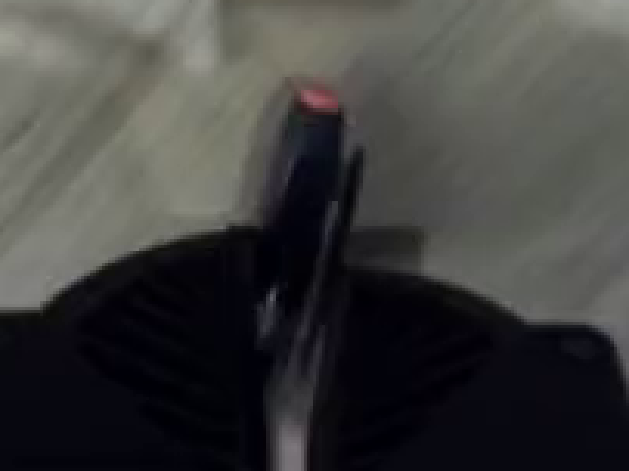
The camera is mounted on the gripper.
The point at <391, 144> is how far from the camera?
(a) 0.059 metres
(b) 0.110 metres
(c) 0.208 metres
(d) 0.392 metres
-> c
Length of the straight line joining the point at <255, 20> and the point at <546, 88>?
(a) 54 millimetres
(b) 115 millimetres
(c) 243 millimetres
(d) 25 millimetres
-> a
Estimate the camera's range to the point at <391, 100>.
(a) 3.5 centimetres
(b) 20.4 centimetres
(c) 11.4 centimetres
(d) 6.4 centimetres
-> b
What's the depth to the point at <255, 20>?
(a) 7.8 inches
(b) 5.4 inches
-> a
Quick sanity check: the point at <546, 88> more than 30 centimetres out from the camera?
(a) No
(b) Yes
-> a
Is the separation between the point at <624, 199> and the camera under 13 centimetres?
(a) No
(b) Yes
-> a
